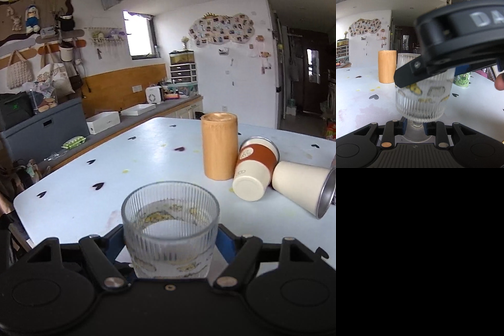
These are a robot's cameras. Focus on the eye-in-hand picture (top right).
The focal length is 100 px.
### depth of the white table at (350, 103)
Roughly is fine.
About 0.2m.

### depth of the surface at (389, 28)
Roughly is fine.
About 2.1m.

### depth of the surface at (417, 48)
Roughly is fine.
About 3.7m.

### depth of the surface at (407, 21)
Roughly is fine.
About 3.1m.

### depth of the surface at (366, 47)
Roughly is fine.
About 2.1m.

